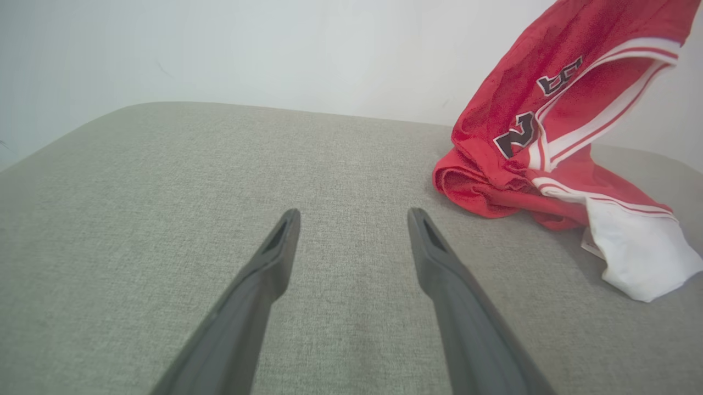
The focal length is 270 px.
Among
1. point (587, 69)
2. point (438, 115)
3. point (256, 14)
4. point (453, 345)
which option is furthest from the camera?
point (438, 115)

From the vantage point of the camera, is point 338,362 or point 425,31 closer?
point 338,362

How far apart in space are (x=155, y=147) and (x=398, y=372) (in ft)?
1.03

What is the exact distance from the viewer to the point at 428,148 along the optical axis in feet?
1.11

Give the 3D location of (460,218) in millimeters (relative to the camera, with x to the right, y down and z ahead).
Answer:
(97, 7, 237)

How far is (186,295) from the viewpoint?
0.17 meters

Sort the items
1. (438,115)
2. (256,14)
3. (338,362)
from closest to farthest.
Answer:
(338,362), (256,14), (438,115)

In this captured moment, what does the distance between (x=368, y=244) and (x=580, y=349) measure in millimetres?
157

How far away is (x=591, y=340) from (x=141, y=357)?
0.28 metres

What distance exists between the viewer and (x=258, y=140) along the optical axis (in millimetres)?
311

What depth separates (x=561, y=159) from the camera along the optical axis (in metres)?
0.25

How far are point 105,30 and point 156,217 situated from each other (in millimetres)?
519

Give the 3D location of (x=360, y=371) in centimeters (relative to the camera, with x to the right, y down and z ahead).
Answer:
(0.5, 9.1, 14.9)

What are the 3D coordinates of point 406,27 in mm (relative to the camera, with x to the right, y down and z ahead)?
(103, -339, 485)

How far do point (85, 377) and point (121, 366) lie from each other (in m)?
0.02

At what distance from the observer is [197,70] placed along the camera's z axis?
1.678 feet

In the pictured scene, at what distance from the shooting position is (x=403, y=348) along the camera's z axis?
0.16 meters

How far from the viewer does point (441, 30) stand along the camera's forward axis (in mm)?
489

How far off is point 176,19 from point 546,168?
622mm

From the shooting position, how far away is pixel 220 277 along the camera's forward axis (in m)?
0.18

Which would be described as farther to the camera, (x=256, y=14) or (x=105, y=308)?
(x=256, y=14)

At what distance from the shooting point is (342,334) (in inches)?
6.32

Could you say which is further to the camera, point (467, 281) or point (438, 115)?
point (438, 115)
